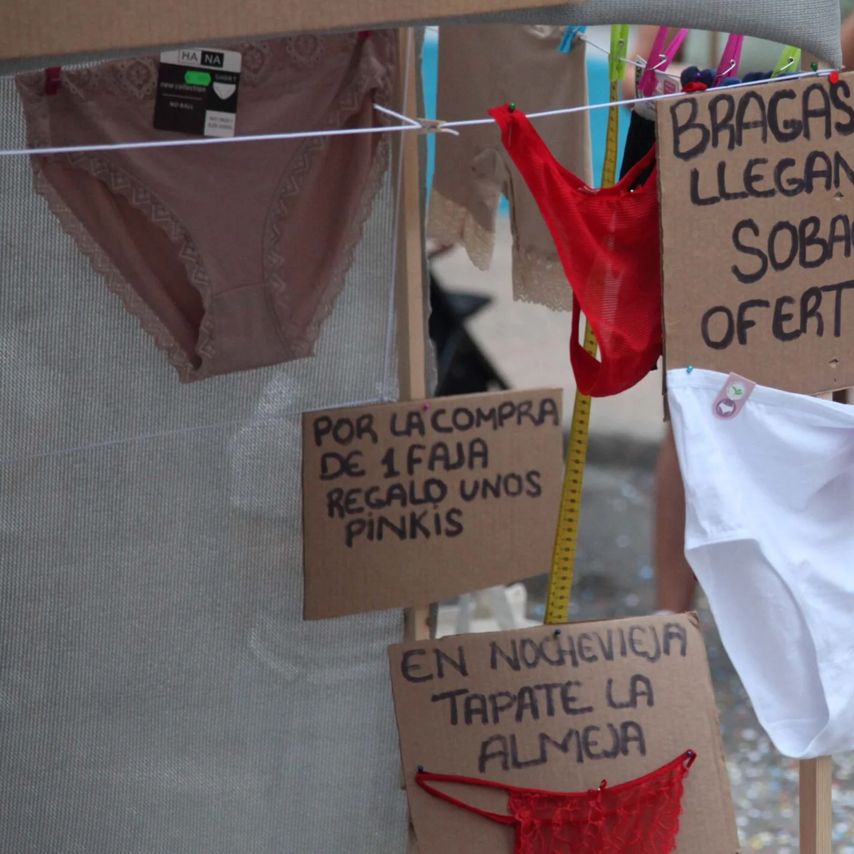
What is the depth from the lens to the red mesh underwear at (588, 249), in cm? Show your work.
Opposite edges: (508, 106), (600, 398)
Actual size parallel to the image plane ≈ 38.2 cm
Size in pixels = √((600 - 508)² + (398 - 106)²) = 306 px
Focal length ≈ 3350 px
Distance = focal length · actual size / size in pixels = 3350 · 38.2 / 306 = 418.2 cm
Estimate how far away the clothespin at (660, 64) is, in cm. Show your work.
Opposite edges: (667, 26), (640, 96)
Actual size parallel to the image plane ≈ 10.8 cm
Size in pixels = √((667 - 640)² + (96 - 26)²) = 75 px
Distance = focal length · actual size / size in pixels = 3350 · 10.8 / 75 = 482.4 cm
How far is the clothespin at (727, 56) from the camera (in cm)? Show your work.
Opposite edges: (732, 33), (725, 79)
Actual size parallel to the image plane ≈ 6.0 cm
Size in pixels = √((732 - 725)² + (79 - 33)²) = 47 px
Distance = focal length · actual size / size in pixels = 3350 · 6.0 / 47 = 427.7 cm
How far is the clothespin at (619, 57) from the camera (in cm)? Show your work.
Opposite edges: (620, 24), (616, 84)
Actual size parallel to the image plane ≈ 8.7 cm
Size in pixels = √((620 - 616)² + (84 - 24)²) = 60 px
Distance = focal length · actual size / size in pixels = 3350 · 8.7 / 60 = 485.7 cm
